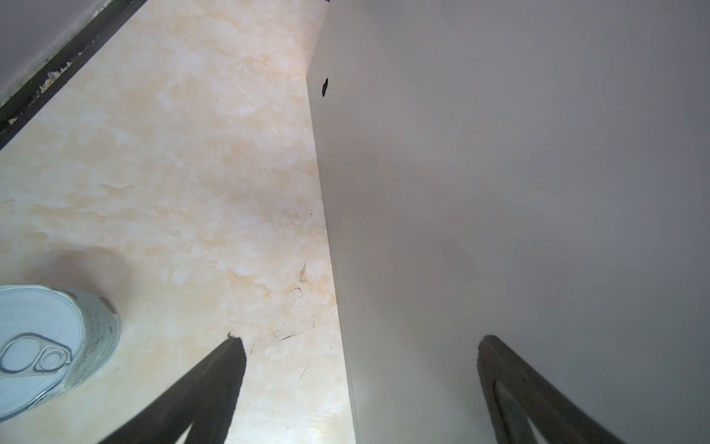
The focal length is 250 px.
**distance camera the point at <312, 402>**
26.3 centimeters

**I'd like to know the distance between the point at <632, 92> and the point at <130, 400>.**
35.7 centimeters

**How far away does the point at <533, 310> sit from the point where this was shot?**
10.4 centimeters

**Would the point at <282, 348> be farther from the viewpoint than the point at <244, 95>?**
No

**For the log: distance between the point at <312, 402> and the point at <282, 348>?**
6.2 centimeters

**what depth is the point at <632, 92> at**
7.6 centimeters

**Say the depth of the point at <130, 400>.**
20.8 centimeters

